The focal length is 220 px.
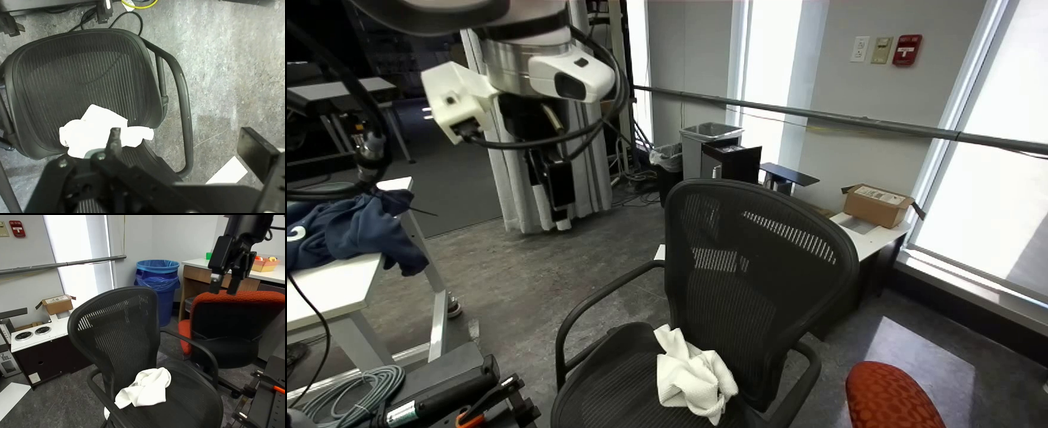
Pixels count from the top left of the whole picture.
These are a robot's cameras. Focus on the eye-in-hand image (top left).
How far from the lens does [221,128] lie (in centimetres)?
151.3

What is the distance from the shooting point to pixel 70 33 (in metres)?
0.737

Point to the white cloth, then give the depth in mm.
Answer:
(100,125), 780 mm

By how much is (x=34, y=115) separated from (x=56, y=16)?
23.63 inches

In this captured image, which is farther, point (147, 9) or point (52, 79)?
point (147, 9)

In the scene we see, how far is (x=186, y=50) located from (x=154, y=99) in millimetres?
619

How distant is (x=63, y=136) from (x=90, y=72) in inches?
9.40

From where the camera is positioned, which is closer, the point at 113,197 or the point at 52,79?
the point at 113,197

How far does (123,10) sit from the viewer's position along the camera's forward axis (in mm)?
1142

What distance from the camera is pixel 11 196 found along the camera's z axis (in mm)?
587

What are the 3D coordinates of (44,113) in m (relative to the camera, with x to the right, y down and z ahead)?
(-0.342, 0.025, 0.748)

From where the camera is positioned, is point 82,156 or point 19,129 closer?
point 19,129

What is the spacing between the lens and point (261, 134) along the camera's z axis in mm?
1629

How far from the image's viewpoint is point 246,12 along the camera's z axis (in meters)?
1.341

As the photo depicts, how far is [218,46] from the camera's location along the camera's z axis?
134.6cm

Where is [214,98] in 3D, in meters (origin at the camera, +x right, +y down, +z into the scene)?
(0.469, -0.051, 1.434)

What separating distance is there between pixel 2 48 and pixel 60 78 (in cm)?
54.9

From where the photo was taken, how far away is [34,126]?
2.461ft
